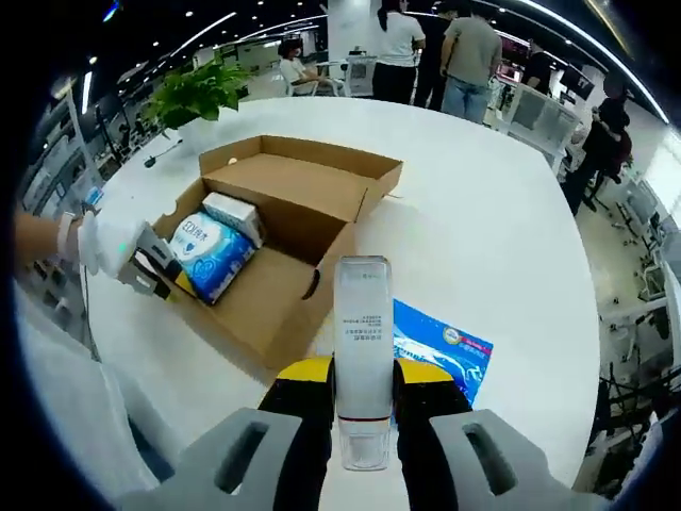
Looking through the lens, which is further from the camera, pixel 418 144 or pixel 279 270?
pixel 418 144

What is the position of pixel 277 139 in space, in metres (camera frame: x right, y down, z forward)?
(-0.152, -0.234, 0.374)

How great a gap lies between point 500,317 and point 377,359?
23.8cm

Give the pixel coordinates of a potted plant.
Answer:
(196, 95)

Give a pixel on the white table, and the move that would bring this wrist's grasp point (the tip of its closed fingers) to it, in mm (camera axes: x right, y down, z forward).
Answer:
(478,214), offset (211, -137, 229)

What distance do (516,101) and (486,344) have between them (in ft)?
4.868

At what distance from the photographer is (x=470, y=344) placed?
6.76 inches

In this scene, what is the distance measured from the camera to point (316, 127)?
1.923 feet

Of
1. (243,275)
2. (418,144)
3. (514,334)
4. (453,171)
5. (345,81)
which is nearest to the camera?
(514,334)

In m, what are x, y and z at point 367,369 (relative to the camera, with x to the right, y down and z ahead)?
(0.006, 0.052, 0.098)

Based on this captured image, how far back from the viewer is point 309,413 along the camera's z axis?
60 millimetres

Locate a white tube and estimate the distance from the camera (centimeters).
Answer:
(362, 320), 10.3 centimeters

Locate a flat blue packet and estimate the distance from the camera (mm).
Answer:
[447, 346], 171 mm

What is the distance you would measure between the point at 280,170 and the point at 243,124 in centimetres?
63.5

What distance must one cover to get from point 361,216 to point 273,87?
5.089m

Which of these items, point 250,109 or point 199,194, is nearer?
point 199,194

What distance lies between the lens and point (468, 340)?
0.175m

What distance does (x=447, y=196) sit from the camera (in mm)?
384

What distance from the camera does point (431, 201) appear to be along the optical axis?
37.4cm

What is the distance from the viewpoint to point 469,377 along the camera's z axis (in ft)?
0.504

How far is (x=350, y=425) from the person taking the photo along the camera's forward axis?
92 millimetres
